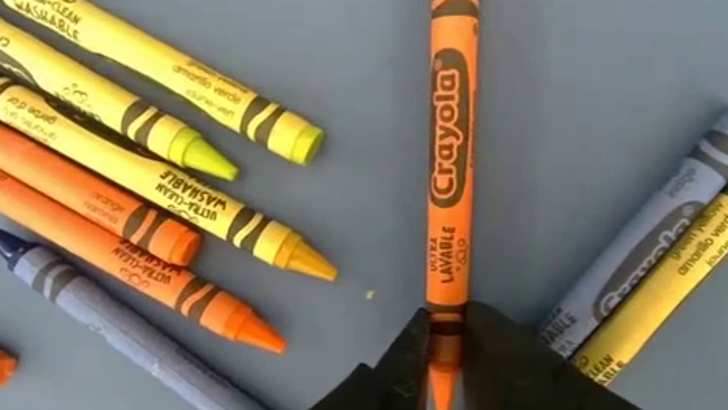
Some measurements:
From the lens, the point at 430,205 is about 3.7in away.
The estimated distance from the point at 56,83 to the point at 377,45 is 2.5in.
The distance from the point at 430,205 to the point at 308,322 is 1.5in.
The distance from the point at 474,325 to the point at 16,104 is 3.9in.
